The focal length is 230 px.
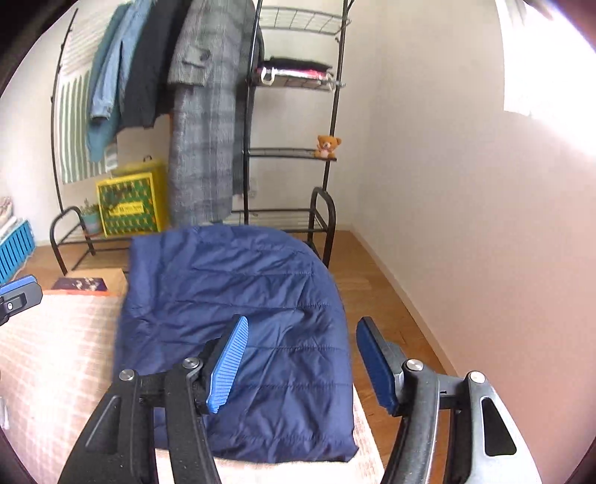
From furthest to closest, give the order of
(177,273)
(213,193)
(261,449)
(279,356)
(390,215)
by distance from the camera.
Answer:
1. (390,215)
2. (213,193)
3. (177,273)
4. (279,356)
5. (261,449)

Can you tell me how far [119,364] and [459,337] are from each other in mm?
991

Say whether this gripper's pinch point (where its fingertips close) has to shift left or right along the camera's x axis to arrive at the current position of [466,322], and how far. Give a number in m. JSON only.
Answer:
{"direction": "right", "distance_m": 0.621}

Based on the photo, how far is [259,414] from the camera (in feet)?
0.579

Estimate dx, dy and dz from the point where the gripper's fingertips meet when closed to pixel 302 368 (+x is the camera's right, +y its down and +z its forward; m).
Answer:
(0.001, 0.075, 0.082)

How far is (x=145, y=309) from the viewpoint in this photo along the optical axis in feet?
0.770

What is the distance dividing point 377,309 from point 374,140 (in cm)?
93.4

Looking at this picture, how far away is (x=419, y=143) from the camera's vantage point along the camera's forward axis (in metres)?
0.830

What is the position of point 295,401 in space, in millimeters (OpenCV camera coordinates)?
(-4, 135, 185)

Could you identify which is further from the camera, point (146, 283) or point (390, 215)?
point (390, 215)

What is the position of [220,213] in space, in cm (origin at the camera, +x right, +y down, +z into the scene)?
(-30.6, -17.3, 83.9)

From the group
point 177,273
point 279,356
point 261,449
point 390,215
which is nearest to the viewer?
point 261,449

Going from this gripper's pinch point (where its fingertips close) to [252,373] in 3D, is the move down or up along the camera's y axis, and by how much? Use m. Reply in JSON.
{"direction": "down", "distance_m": 0.082}

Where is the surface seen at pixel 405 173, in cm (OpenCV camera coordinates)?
(50.7, -40.7, 96.6)

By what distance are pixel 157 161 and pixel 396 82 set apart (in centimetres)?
122.4

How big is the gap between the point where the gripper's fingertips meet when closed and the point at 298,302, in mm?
146

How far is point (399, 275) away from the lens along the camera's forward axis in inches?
43.19

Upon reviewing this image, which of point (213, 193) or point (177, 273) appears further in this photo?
point (213, 193)

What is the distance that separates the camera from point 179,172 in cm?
64.1

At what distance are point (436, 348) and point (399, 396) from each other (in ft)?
3.241

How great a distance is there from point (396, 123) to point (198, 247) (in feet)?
3.679

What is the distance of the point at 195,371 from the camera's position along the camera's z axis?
6.9 centimetres

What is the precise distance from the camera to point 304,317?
258mm

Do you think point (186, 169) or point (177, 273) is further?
point (186, 169)

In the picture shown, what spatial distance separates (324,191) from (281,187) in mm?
386

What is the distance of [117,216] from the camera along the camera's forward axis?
2.500 feet

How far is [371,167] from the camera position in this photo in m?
1.241
